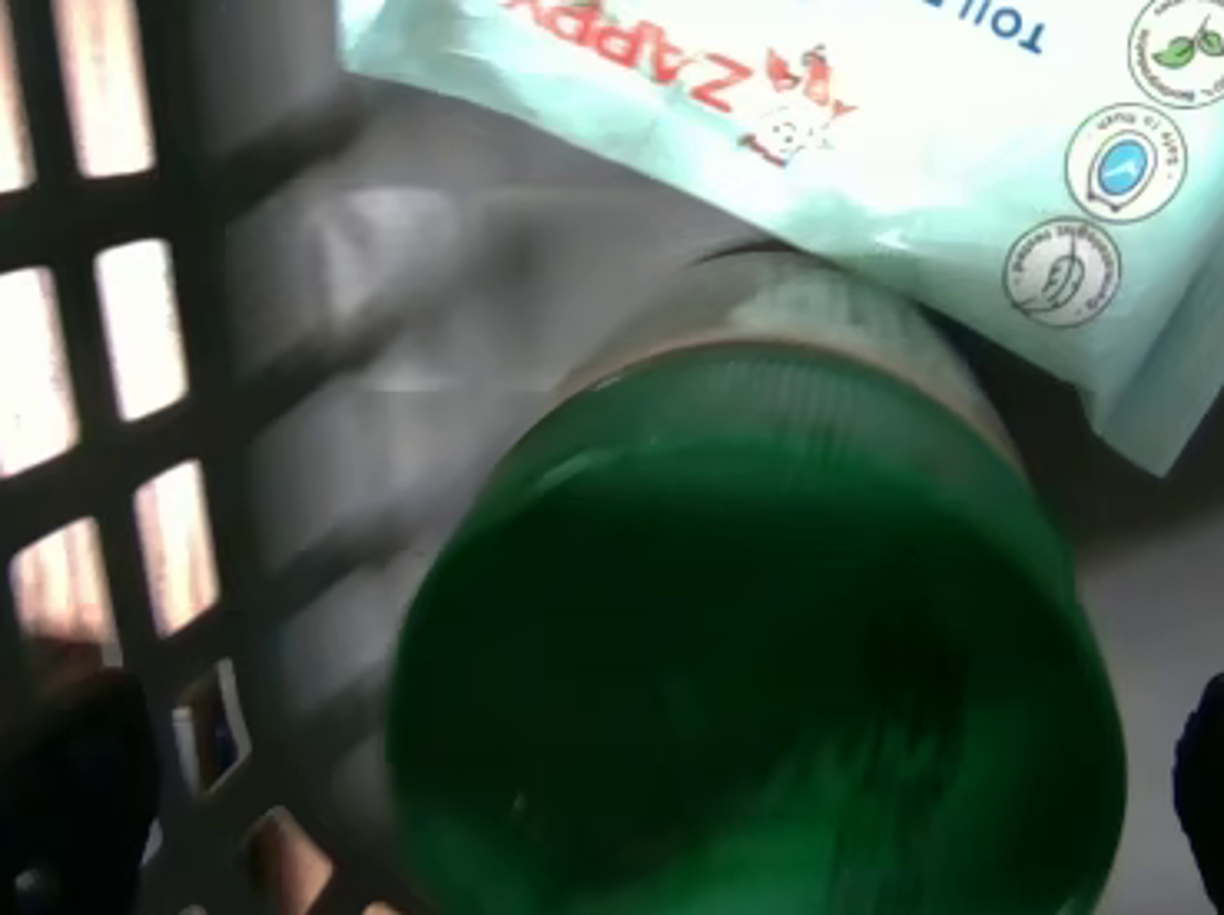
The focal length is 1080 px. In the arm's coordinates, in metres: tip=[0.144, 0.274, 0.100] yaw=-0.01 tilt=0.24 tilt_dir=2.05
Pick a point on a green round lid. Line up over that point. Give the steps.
Green round lid: at (757, 731)
Spot straight below the gripper: (647, 733)
Offset right in the image ≈ 0.009 m
Offset up in the image ≈ 0.002 m
Image right, in the arm's axes = (cos(yaw), sin(yaw)) = (cos(-0.01), sin(-0.01)) = (1.000, -0.010)
Image up, in the arm's axes = (-sin(yaw), cos(yaw)) = (0.010, 1.000)
Move = offset right × image right + offset up × image up = 0.009 × (1.000, -0.010) + 0.002 × (0.010, 1.000) = (0.009, 0.002) m
Target = tip + move = (0.144, 0.274) + (0.009, 0.002) = (0.153, 0.276) m
Distance to move = √(0.009² + 0.002²) = 0.009 m
Lined up already (within 0.02 m)? 0.009 < 0.02, so yes
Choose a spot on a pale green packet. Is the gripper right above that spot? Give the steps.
Pale green packet: at (1000, 14)
Spot straight below the gripper: (647, 733)
Offset right in the image ≈ 0.035 m
Offset up in the image ≈ 0.064 m
Image right, in the arm's axes = (cos(yaw), sin(yaw)) = (cos(-0.01), sin(-0.01)) = (1.000, -0.010)
Image up, in the arm's axes = (-sin(yaw), cos(yaw)) = (0.010, 1.000)
Move = offset right × image right + offset up × image up = 0.035 × (1.000, -0.010) + 0.064 × (0.010, 1.000) = (0.036, 0.064) m
Target = tip + move = (0.144, 0.274) + (0.036, 0.064) = (0.180, 0.338) m
Distance to move = √(0.036² + 0.064²) = 0.073 m
Lined up (within 0.02 m)? 0.073 ≥ 0.02, so no
